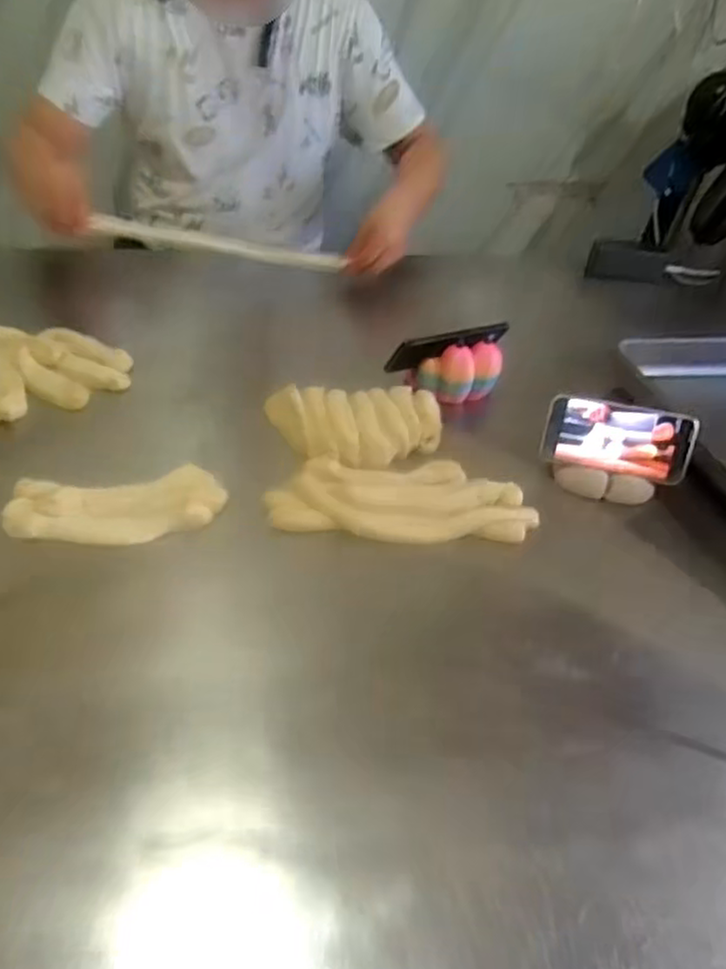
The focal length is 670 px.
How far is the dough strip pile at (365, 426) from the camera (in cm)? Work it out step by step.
Edge pixels: (272, 425), (443, 426)
True size across the view ~ 19.7 cm
Apparent size = sqrt((443 - 272)**2 + (426 - 425)**2) = 171 px
Depth = focal length * true size / apparent size = 670 * 19.7 / 171 = 77.2 cm
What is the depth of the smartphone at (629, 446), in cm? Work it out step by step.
Edge pixels: (545, 427), (692, 454)
True size across the view ~ 16.2 cm
Apparent size = sqrt((692 - 545)**2 + (454 - 427)**2) = 149 px
Depth = focal length * true size / apparent size = 670 * 16.2 / 149 = 72.8 cm
